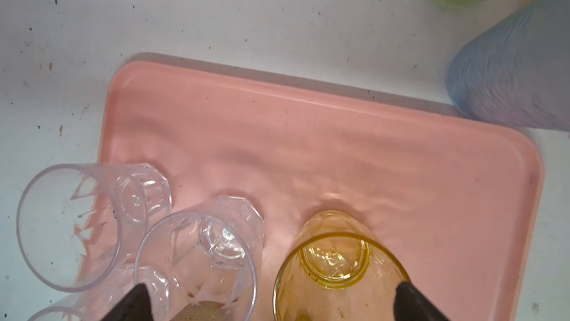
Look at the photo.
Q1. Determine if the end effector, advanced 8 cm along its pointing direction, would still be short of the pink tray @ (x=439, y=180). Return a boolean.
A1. true

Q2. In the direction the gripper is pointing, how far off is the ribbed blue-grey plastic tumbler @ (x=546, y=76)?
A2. 6.8 cm

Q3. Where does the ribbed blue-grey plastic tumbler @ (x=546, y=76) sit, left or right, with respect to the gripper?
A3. right

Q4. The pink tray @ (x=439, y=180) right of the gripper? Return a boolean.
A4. true

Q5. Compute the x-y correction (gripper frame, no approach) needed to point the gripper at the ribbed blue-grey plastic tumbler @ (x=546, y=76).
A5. 12.5 cm right, then 5.0 cm up

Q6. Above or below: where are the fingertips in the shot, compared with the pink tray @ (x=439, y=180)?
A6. below

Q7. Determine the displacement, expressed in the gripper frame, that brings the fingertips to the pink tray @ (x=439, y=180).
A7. 14.4 cm right, then 5.7 cm down, then 14.6 cm forward

